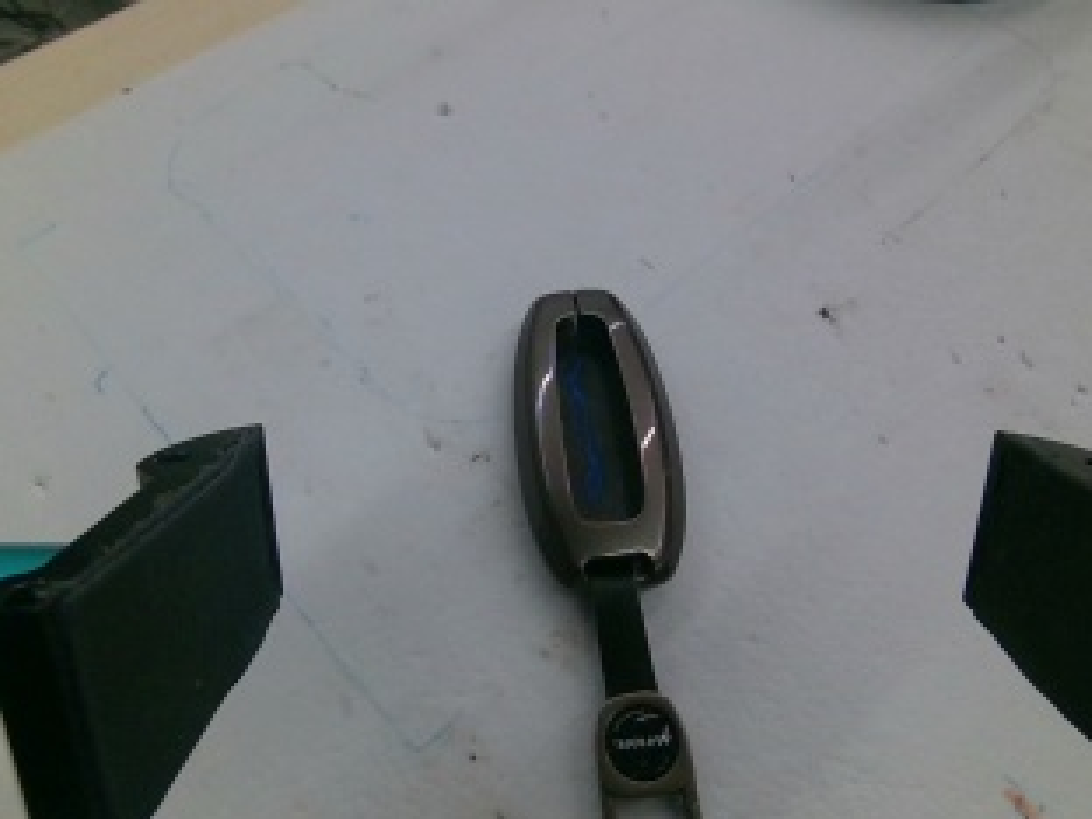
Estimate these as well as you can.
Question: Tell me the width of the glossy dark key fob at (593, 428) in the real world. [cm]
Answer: ~4.1cm.

